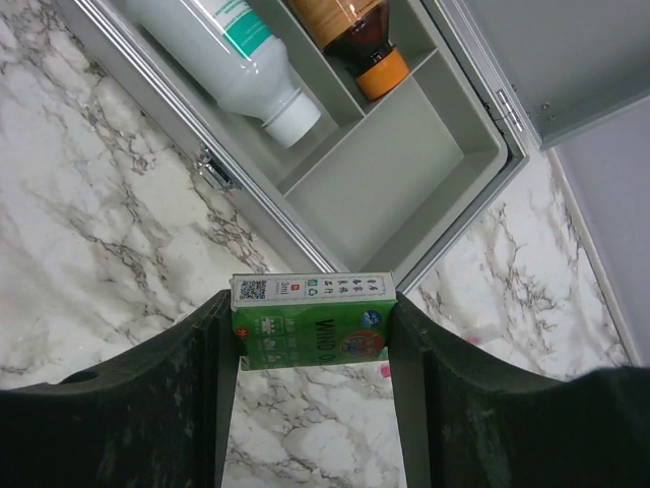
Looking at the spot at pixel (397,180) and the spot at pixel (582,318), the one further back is the spot at pixel (582,318).
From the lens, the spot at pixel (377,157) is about 266 mm away.
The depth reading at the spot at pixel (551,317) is 467 mm.
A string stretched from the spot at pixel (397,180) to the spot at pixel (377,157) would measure 22 mm.
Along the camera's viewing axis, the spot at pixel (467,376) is 68 mm out.
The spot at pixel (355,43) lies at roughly 214 mm from the camera.
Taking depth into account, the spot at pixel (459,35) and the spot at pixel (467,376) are 229 mm apart.
